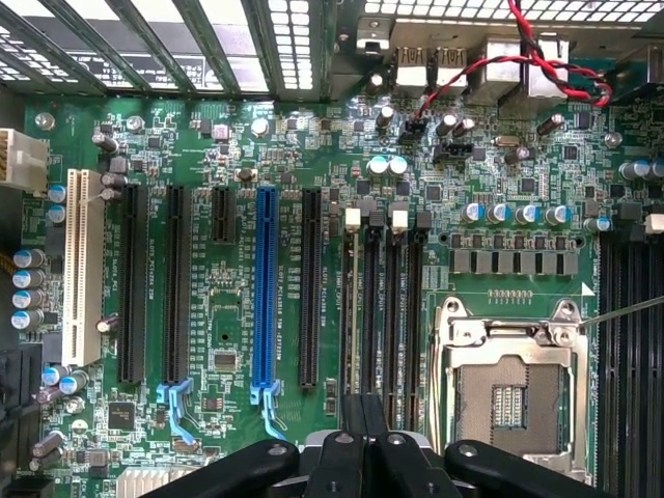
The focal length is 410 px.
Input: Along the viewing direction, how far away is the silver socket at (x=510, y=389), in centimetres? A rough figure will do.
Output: 19cm
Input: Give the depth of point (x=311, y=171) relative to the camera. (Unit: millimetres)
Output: 194mm
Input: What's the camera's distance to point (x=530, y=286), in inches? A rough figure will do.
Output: 8in
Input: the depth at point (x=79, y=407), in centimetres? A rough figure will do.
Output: 19cm
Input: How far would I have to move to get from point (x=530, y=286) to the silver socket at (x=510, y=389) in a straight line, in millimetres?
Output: 50mm
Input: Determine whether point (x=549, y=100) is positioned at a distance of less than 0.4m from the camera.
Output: yes
